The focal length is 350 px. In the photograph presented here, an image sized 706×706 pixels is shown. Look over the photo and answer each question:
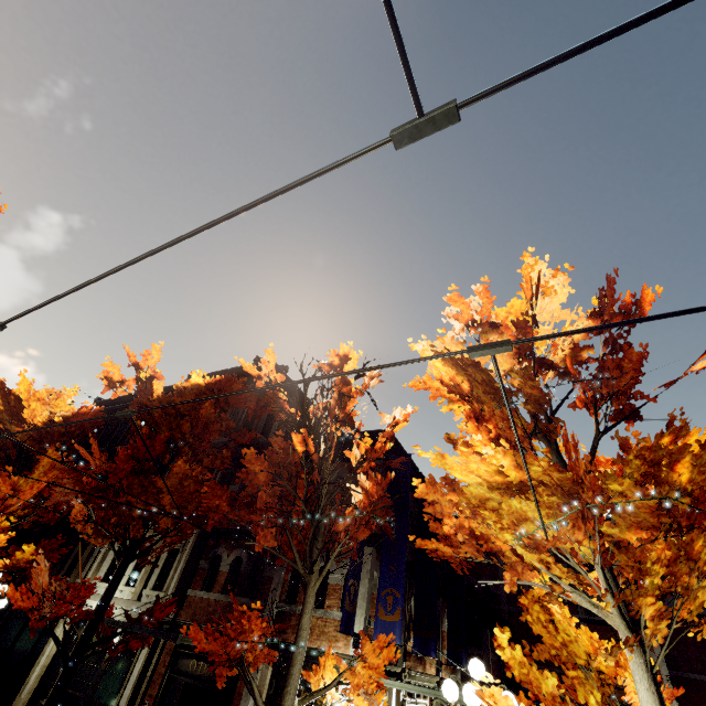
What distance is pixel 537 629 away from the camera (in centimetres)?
537

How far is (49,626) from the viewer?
7.90 m

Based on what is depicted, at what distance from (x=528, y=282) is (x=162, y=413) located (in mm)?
10681

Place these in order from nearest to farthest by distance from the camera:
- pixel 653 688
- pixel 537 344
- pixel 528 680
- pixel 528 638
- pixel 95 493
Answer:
pixel 653 688 → pixel 528 680 → pixel 537 344 → pixel 95 493 → pixel 528 638

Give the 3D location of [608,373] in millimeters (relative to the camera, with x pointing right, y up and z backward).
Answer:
(3956, -316, -5469)

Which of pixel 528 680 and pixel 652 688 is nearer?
pixel 652 688

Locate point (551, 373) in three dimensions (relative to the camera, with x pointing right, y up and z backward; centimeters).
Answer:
(382, -39, -680)

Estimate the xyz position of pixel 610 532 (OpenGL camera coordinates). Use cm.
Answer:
(314, -219, -430)

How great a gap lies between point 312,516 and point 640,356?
706 centimetres

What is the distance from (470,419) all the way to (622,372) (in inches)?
108

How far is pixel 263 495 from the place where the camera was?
7.40 meters

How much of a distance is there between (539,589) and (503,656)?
1.53m

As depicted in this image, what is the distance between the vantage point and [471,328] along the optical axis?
688cm

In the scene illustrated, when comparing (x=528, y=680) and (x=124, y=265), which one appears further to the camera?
(x=528, y=680)

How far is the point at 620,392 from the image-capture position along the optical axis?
5590 millimetres

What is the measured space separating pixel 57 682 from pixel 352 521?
24.2 ft

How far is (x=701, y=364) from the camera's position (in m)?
5.64

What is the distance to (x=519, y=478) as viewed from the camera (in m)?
4.82

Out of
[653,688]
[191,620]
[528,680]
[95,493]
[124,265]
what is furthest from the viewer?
[191,620]

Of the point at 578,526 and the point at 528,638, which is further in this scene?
the point at 528,638

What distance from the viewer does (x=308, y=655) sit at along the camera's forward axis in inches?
371

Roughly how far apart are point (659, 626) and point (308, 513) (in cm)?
564

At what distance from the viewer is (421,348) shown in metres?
7.13
